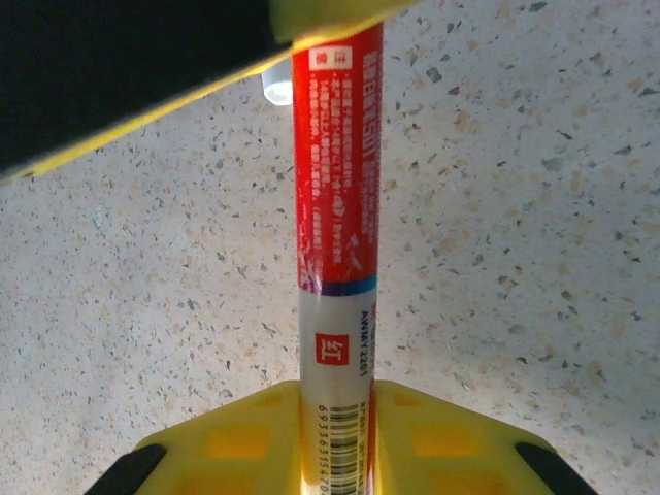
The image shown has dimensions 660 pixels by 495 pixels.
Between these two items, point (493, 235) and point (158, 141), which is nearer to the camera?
point (493, 235)

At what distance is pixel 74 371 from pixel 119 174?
111mm

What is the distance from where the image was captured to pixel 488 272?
4.29 inches

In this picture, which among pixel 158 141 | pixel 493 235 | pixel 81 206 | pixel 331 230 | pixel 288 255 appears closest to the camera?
pixel 331 230

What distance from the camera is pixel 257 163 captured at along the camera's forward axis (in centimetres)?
14.5

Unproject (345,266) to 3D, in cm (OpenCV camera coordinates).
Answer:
(0.2, 0.2, 6.7)

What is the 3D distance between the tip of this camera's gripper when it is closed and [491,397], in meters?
0.046

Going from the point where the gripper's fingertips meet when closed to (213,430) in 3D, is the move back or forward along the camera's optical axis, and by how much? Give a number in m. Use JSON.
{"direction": "back", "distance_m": 0.023}

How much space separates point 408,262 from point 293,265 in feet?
0.136

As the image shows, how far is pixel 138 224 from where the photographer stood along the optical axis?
17.9cm

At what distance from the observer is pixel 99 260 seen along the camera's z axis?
0.196m

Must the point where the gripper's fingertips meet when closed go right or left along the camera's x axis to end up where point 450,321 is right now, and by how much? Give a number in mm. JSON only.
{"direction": "right", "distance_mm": 32}

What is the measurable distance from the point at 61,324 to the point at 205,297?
4.46 inches

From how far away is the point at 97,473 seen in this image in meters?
0.209

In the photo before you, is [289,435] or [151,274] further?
[151,274]

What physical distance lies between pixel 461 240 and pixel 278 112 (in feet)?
0.247

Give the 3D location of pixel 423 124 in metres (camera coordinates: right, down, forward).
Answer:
(0.026, -0.036, 0.115)

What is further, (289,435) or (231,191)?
(231,191)

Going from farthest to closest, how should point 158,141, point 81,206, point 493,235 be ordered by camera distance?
point 81,206
point 158,141
point 493,235

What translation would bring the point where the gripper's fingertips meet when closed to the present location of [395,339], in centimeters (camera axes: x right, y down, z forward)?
(1.8, -0.8, 3.0)

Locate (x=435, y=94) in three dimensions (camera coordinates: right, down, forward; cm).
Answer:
(2.9, -4.4, 11.3)

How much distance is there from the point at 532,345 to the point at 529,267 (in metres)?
0.021

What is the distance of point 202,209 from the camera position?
0.523 ft

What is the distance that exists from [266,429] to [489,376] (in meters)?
0.069

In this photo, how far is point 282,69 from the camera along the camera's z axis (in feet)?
0.410

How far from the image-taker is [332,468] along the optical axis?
3.10 inches

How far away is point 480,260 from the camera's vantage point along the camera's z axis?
0.110 meters
